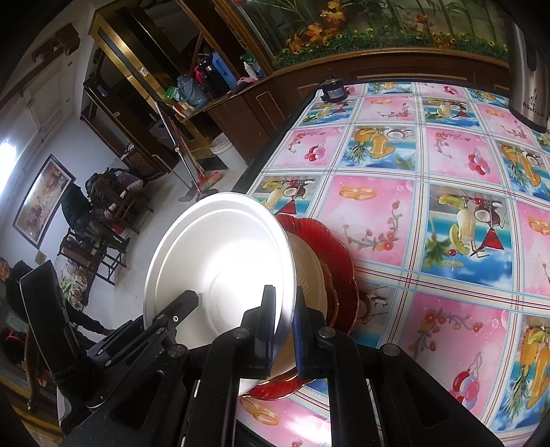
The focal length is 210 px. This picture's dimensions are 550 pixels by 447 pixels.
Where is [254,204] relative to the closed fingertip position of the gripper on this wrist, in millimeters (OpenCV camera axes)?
(-18, -57, 6)

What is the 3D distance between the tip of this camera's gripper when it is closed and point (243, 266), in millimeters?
57

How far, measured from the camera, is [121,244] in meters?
2.52

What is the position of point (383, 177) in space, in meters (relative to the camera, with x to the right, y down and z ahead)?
(0.145, -0.083, 0.268)

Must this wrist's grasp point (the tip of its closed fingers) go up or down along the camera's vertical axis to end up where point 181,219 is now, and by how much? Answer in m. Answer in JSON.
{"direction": "up", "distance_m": 0.052}

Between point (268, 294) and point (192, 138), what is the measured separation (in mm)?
2346

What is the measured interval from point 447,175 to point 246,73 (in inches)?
60.16

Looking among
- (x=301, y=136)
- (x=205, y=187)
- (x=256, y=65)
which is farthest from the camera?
(x=205, y=187)

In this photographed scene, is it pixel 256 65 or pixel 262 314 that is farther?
pixel 256 65

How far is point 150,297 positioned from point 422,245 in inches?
11.05

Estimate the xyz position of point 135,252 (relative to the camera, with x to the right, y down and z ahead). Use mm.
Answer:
(-1901, 206, 2311)

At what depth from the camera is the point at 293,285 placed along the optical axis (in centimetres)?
10.4

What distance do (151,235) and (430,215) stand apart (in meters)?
2.75

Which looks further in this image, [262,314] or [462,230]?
[462,230]

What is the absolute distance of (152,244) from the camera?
2158 mm

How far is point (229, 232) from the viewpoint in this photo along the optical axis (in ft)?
0.57

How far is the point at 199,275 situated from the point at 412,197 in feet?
0.87

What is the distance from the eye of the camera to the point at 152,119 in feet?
12.24

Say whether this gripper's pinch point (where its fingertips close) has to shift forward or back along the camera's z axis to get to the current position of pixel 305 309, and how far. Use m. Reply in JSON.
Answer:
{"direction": "back", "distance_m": 0.034}

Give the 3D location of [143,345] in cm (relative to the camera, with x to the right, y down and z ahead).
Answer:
(-9.2, 7.3, 10.6)

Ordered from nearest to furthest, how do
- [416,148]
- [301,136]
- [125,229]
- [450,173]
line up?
[450,173], [416,148], [301,136], [125,229]

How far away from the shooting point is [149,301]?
158 mm

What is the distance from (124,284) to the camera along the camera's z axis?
81.45 inches

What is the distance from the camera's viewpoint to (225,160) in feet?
6.24

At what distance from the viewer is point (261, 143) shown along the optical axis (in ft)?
5.15

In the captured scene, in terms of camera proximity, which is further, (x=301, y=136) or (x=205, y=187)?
(x=205, y=187)

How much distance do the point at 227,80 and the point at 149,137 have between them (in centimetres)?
245.4
